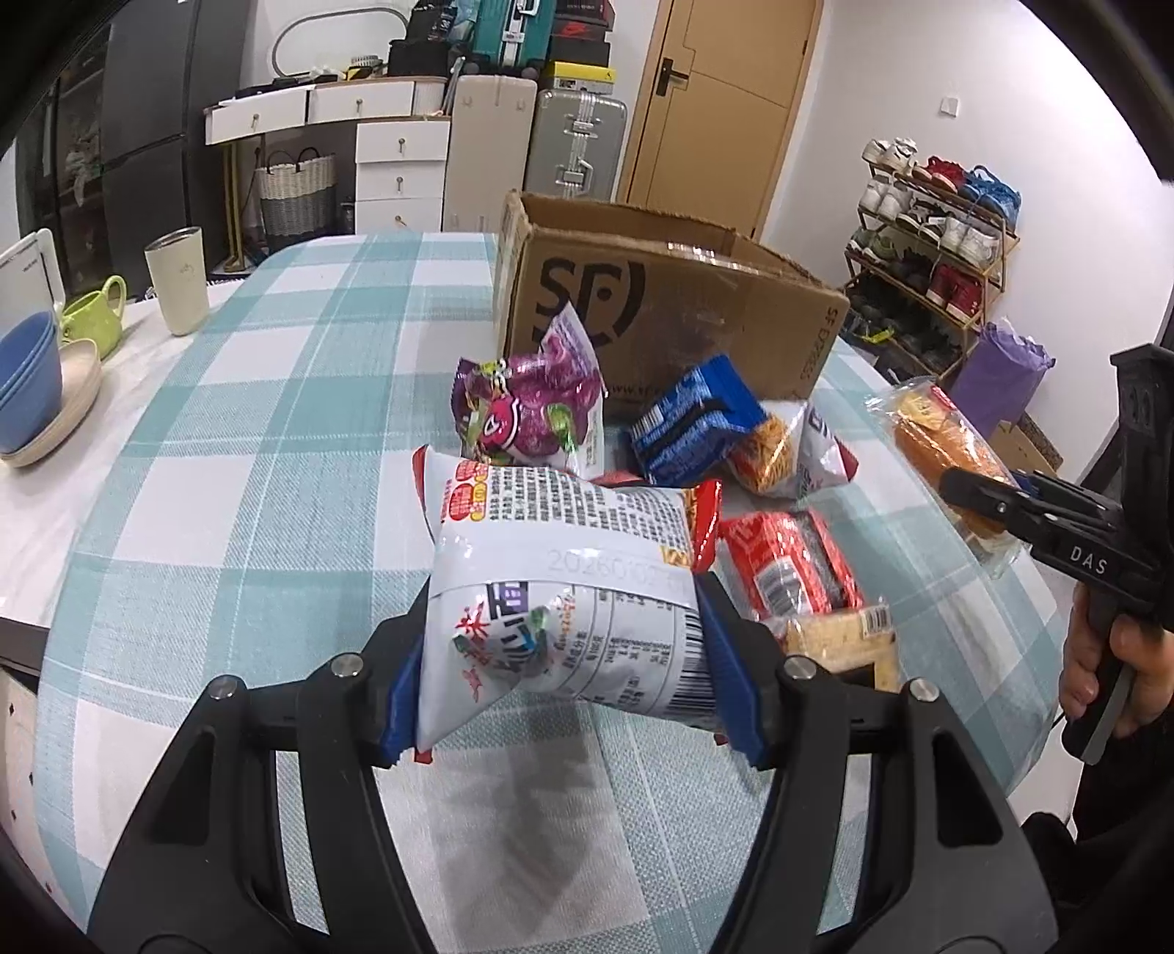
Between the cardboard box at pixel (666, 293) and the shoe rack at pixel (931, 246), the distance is 206.5 centimetres.
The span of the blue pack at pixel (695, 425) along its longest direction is 7.3 centimetres.
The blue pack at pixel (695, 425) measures 4.6 centimetres across.
